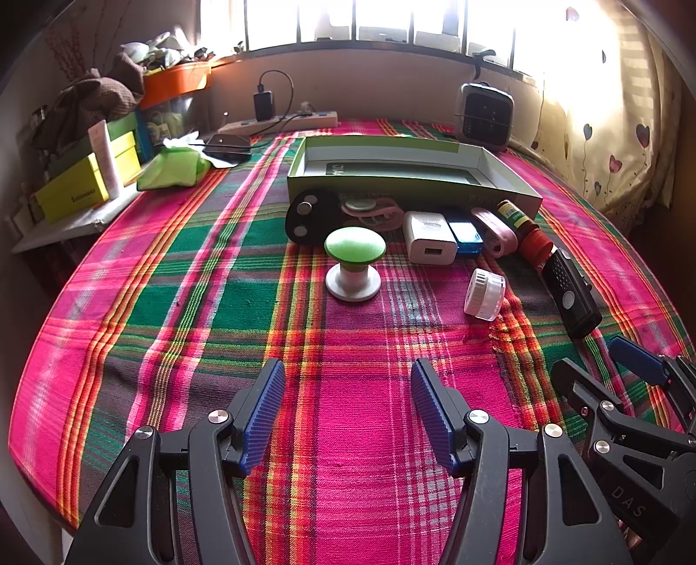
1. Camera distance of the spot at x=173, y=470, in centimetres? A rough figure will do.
The camera is 6 centimetres from the spot at x=173, y=470.
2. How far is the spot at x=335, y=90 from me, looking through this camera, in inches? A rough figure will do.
That's 21 inches.
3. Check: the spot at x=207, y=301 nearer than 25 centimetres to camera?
yes
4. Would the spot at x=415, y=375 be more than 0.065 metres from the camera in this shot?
yes
